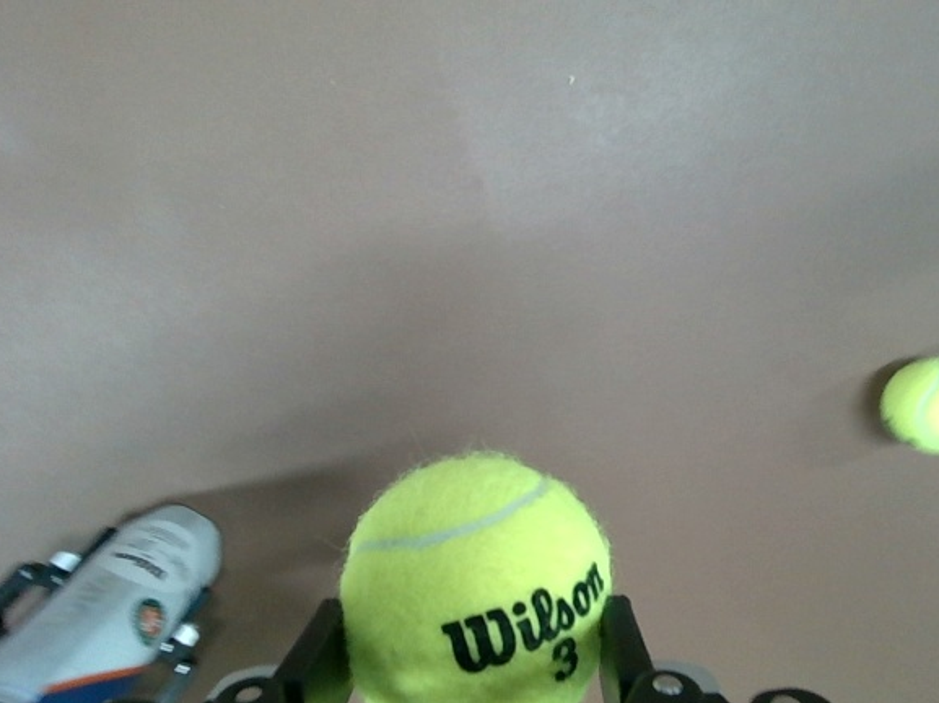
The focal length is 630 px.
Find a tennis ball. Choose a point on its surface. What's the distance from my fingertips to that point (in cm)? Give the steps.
Where the fingertips would meet: at (474, 622), depth ≈ 16.4 cm
Tennis ball: at (474, 585), depth ≈ 12.3 cm
Forward = object depth - fingertip depth = 12.3 - 16.4 = -4.1 cm
Right of the fingertips ≈ 0.3 cm
Down from the fingertips ≈ -2.2 cm
Distance = √(forward² + right² + down²) = √((-4.1)² + 0.3² + (-2.2)²) = 4.7 cm
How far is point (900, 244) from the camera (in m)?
0.446
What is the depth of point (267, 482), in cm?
48.3
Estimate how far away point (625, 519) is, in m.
0.503
